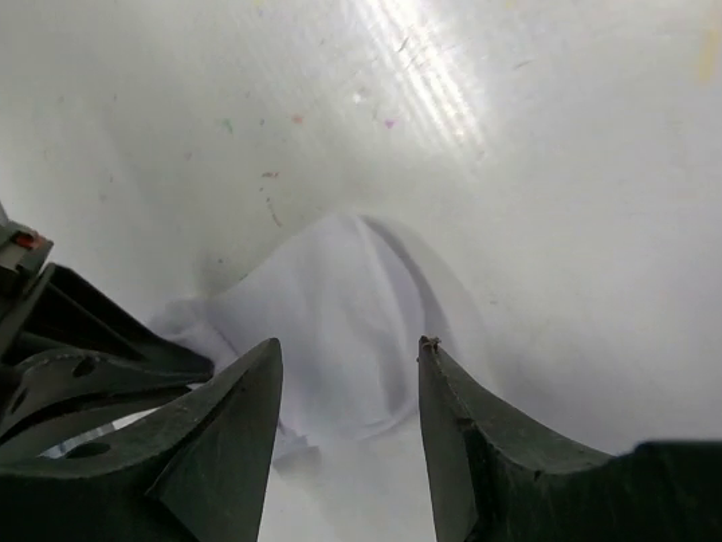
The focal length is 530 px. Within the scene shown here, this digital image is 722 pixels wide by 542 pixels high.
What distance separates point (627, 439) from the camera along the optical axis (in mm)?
168

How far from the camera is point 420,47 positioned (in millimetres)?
177

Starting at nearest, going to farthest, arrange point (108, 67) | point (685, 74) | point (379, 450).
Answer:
point (685, 74) < point (379, 450) < point (108, 67)

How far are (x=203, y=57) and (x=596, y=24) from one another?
159mm

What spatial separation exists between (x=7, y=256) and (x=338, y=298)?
0.385 feet

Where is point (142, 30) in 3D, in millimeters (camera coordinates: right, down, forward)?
(-101, -112, 247)

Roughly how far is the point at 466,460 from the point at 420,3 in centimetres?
15.1

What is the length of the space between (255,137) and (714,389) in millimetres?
189

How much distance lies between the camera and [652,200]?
149 millimetres

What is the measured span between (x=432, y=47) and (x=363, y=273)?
8.6 cm

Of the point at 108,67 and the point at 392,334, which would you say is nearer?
the point at 392,334

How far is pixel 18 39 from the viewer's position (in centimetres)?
30.3

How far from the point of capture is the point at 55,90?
0.30m

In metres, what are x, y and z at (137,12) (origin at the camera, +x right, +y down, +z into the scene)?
(-0.103, -0.119, 0.246)

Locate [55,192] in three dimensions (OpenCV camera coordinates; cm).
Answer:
(-18.6, -4.8, 32.1)

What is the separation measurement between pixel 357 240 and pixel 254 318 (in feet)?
0.24

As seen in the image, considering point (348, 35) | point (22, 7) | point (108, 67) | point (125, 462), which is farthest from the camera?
point (22, 7)

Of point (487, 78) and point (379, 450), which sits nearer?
point (487, 78)

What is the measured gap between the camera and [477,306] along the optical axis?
0.19 m

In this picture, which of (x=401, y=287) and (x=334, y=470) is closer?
(x=401, y=287)

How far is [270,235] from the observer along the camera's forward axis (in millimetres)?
233

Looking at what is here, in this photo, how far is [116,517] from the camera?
5.4cm

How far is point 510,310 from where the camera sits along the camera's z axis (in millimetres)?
181
